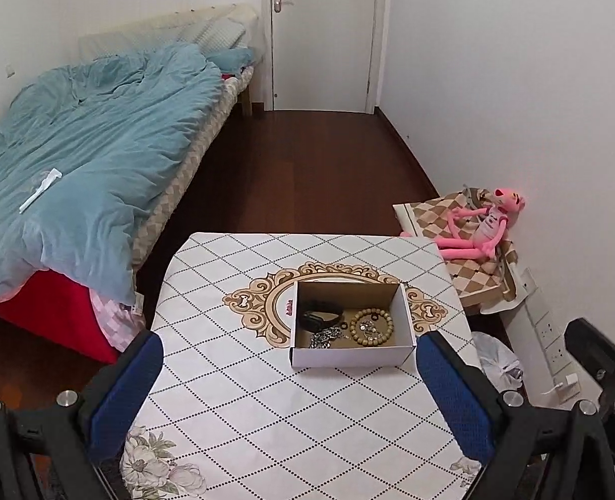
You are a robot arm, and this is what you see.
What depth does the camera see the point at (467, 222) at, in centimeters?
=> Approximately 106.8 cm
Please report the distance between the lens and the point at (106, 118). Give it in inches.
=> Approximately 37.2 in
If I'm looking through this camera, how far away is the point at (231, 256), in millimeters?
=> Approximately 627 mm
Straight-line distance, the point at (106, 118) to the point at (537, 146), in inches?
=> Approximately 60.5 in
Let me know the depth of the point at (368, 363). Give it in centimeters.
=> Approximately 45.9 cm
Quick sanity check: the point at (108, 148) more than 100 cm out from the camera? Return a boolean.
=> False
